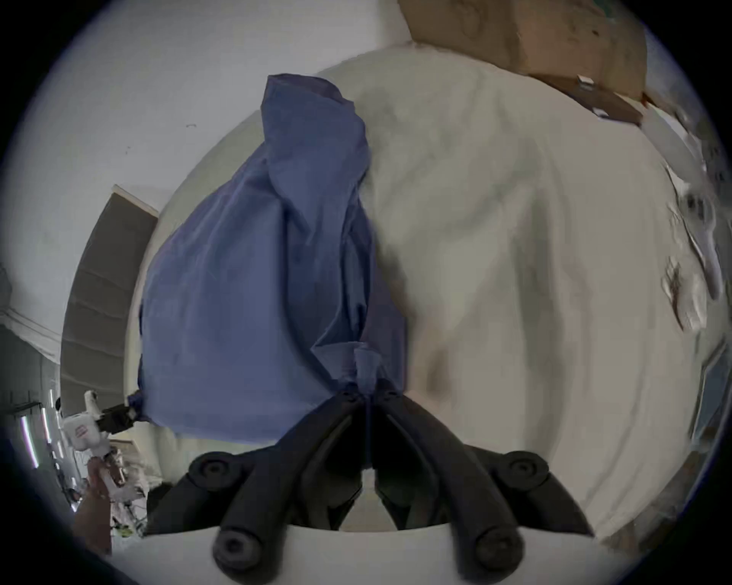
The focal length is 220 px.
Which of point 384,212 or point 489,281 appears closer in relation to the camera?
point 489,281

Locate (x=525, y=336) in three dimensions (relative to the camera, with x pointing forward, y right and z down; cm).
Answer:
(9.7, 8.8, 2.4)

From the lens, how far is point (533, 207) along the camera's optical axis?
108mm

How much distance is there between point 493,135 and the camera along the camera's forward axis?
0.443ft

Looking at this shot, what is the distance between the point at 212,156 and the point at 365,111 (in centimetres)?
67.9

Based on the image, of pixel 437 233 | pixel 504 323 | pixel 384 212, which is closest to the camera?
pixel 504 323

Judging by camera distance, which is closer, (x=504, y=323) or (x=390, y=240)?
(x=504, y=323)

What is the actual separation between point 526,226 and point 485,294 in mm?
54

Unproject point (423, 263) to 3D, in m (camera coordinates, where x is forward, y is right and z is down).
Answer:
(0.131, 0.036, -0.018)

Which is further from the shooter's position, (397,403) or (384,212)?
(384,212)

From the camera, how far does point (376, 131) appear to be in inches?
7.48

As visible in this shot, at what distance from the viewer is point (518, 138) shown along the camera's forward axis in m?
0.124

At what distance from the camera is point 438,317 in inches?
4.85

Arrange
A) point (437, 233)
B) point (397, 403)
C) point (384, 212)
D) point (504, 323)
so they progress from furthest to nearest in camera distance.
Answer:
point (384, 212) > point (437, 233) > point (504, 323) > point (397, 403)

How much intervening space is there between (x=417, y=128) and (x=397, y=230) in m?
0.125

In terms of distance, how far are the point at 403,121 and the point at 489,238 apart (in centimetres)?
16.8

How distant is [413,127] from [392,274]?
158mm

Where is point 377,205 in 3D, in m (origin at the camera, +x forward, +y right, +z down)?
(0.159, 0.009, -0.068)

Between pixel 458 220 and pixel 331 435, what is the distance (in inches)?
5.32

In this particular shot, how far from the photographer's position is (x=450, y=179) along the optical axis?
13.8cm

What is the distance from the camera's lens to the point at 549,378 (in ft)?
0.273

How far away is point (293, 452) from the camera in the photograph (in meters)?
0.053

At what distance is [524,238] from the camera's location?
0.348 ft
